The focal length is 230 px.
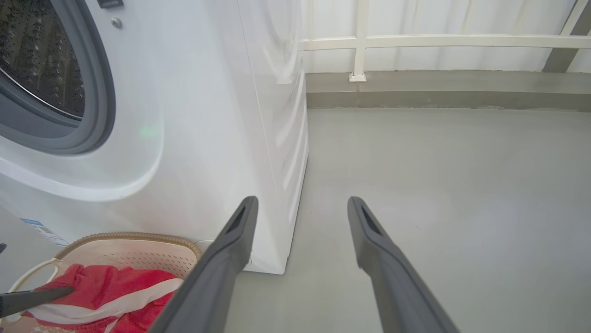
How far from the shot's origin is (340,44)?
0.901 meters

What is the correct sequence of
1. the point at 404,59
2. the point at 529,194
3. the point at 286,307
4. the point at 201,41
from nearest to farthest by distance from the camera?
1. the point at 201,41
2. the point at 286,307
3. the point at 529,194
4. the point at 404,59

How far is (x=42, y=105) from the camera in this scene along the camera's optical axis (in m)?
0.352

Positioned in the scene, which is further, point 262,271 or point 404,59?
point 404,59

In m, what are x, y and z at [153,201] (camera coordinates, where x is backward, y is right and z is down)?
(-0.308, -0.190, 0.050)

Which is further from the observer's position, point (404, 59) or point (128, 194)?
point (404, 59)

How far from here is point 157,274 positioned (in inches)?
14.83

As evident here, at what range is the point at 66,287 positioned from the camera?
0.316 m

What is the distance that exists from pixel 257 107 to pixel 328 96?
791 millimetres

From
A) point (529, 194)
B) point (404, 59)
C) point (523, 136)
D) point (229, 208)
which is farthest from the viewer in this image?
point (404, 59)

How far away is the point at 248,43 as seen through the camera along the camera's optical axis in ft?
0.674

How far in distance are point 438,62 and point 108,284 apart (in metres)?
1.338

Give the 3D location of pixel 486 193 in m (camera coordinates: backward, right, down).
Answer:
(-0.552, 0.489, 0.071)

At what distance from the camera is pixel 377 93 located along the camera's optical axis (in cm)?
95.4

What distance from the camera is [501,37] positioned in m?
0.797

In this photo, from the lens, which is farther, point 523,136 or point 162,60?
point 523,136

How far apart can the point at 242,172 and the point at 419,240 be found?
0.425 meters

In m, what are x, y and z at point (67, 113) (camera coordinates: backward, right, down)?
(-0.379, -0.390, -0.090)

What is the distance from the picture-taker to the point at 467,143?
2.364 ft

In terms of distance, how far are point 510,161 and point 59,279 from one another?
3.475 ft

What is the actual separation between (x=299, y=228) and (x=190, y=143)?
1.193 feet

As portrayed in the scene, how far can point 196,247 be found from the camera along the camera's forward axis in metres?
0.359

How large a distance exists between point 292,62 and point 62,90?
439 mm
